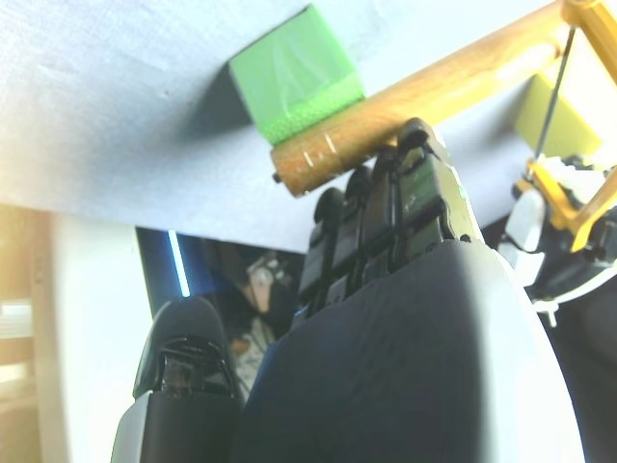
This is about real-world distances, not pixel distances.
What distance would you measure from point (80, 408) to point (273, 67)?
512mm

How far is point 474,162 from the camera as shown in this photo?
0.48 m

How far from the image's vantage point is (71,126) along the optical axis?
0.613ft

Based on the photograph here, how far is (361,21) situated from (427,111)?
9.2cm

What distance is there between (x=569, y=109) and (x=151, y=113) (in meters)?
0.38

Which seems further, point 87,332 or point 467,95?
point 87,332

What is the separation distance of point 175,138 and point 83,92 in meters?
0.06

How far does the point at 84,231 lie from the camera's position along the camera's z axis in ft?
1.74

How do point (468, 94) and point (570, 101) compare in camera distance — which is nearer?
point (468, 94)

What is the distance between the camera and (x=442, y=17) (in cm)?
23.2

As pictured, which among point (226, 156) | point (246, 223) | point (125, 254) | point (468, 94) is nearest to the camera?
point (468, 94)

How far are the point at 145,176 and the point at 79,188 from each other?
44 mm

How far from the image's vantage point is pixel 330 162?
0.17 metres

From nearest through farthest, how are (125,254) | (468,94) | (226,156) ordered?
(468,94), (226,156), (125,254)

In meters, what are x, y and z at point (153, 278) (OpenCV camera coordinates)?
(-0.326, 0.059, 0.588)

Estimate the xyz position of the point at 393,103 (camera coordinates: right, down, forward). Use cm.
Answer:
(3.3, -7.4, 16.5)

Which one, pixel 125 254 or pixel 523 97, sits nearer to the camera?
pixel 523 97

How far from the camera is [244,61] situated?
18.2cm

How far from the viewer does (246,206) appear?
0.34m

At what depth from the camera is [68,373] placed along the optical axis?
0.44 m

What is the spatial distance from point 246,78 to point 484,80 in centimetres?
12.7

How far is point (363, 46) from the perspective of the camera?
22.4 cm

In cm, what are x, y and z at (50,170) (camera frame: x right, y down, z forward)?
(-18.4, -5.0, 20.5)
